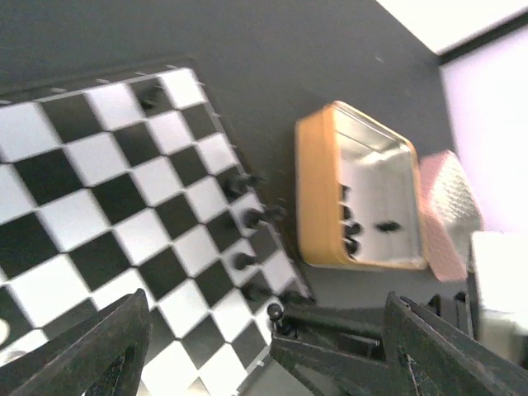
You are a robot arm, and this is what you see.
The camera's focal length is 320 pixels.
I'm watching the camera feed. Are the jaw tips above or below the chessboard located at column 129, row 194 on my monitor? Below
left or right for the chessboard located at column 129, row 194 Left
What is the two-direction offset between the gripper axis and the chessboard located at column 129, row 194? 4.0 inches to the left, 1.0 inches down
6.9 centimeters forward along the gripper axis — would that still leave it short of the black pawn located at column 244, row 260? Yes
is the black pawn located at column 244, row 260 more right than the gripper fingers No
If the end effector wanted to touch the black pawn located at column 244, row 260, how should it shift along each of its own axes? 0.8 inches to the left, 3.8 inches down, 6.2 inches forward
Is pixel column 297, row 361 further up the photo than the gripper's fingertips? No
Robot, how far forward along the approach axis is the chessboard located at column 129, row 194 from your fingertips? Around 5.5 inches
